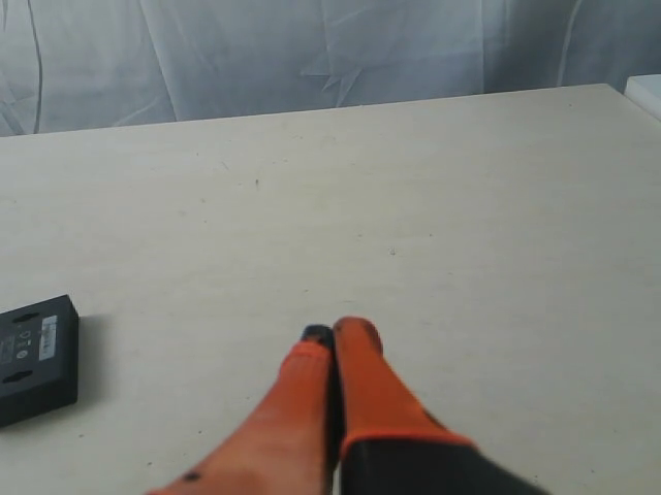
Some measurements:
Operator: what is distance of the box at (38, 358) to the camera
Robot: Relative to the camera, the box at (38, 358) sits at a depth of 12.8 inches.
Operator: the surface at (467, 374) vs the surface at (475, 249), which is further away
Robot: Depth comparison of the surface at (467, 374) and the surface at (475, 249): the farther is the surface at (475, 249).
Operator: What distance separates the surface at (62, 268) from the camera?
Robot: The estimated depth of the surface at (62, 268) from the camera is 17.4 inches.
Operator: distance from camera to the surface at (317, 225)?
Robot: The image puts the surface at (317, 225) at a depth of 18.2 inches.
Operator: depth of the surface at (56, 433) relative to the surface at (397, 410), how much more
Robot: Relative to the camera, the surface at (56, 433) is deeper than the surface at (397, 410) by 9.0 inches.
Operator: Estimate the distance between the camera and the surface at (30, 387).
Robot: Looking through the camera, the surface at (30, 387) is about 12.1 inches away.
